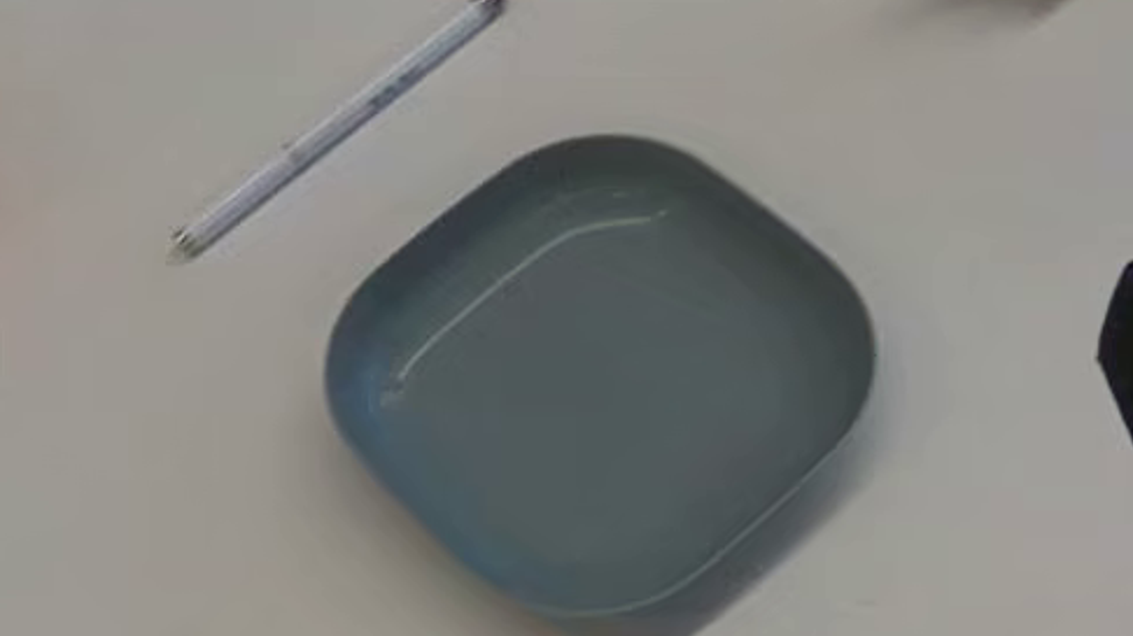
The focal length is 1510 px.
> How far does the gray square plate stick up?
0.7 inches
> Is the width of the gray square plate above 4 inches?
yes
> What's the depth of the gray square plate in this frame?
16.9 inches
